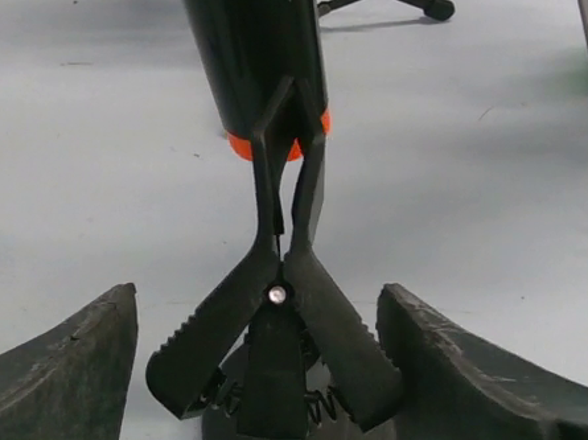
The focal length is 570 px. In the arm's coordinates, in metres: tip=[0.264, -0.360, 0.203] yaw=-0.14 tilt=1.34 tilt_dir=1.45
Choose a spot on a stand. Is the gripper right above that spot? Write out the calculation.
Stand: at (435, 7)
Where the gripper would land: (257, 297)
Offset right in the image ≈ 0.120 m
Offset up in the image ≈ 0.291 m
Image right, in the arm's axes = (cos(yaw), sin(yaw)) = (cos(-0.14), sin(-0.14)) = (0.990, -0.140)
Image up, in the arm's axes = (-sin(yaw), cos(yaw)) = (0.140, 0.990)
Move = offset right * image right + offset up * image up = 0.120 * (0.990, -0.140) + 0.291 * (0.140, 0.990) = (0.160, 0.271) m
New position = tip + move = (0.264, -0.360) + (0.160, 0.271) = (0.424, -0.089) m
Distance to move = sqrt(0.160^2 + 0.271^2) = 0.315 m
Lined up (within 0.02 m)? 0.315 >= 0.02, so no
